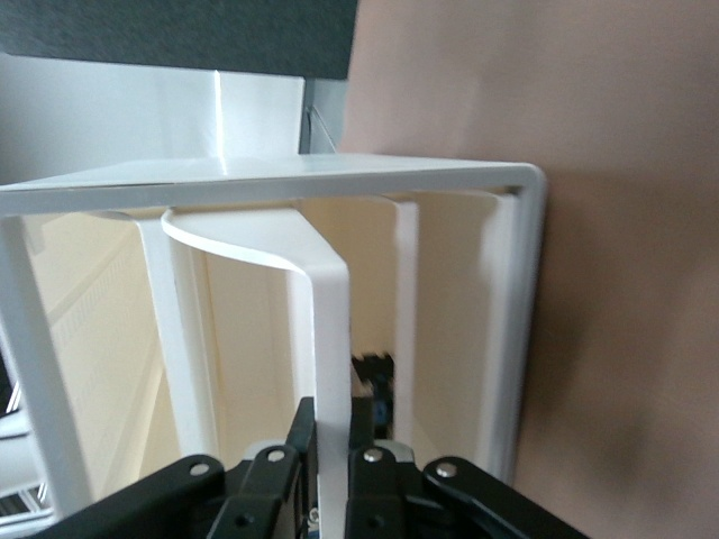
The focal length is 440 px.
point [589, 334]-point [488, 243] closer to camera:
point [589, 334]
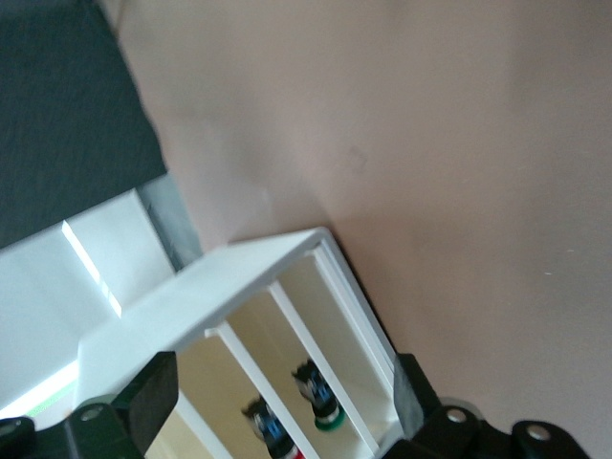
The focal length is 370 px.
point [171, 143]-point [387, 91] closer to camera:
point [387, 91]
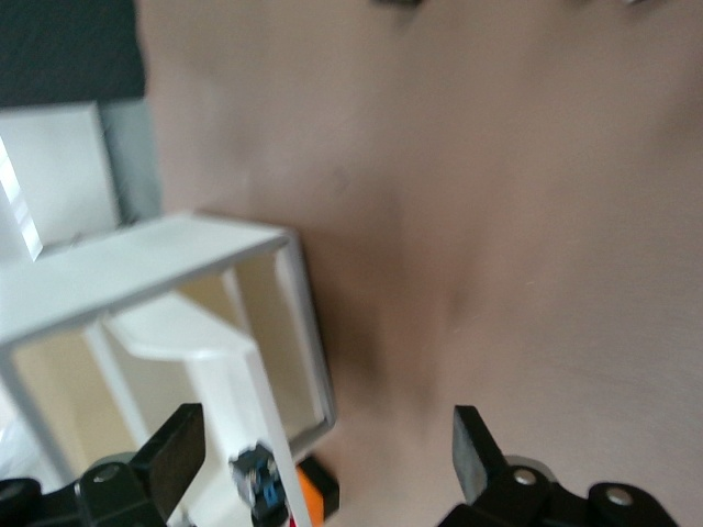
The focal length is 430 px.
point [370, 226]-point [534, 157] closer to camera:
point [534, 157]
